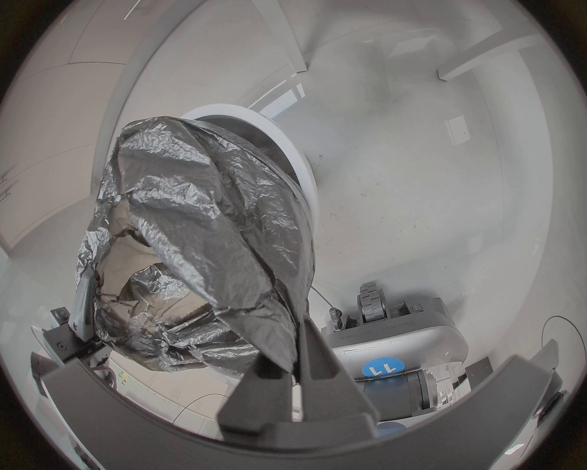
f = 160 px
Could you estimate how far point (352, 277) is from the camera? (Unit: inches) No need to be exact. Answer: 19 inches.
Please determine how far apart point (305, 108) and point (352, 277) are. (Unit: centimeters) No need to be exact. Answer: 48 centimeters.
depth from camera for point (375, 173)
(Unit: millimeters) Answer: 326 millimeters.
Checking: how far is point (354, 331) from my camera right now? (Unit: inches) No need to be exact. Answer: 13 inches.
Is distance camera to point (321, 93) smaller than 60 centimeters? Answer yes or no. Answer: Yes.
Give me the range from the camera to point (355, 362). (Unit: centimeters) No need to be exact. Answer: 29 centimeters.
